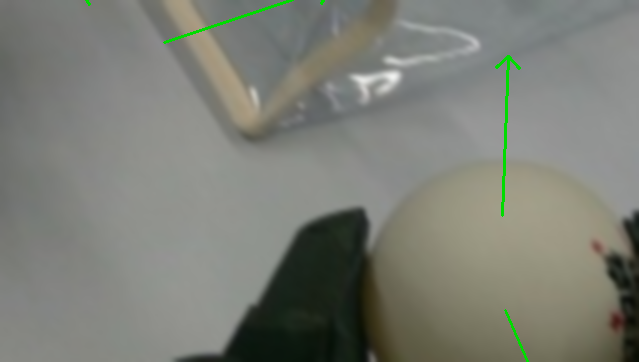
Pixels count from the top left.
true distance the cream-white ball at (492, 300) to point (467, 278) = 0.003m
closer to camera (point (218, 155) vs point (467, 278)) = point (467, 278)
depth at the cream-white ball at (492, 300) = 0.066m
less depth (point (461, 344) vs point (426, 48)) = point (461, 344)
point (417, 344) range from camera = 0.071m
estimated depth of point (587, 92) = 0.275m
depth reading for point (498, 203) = 0.072m
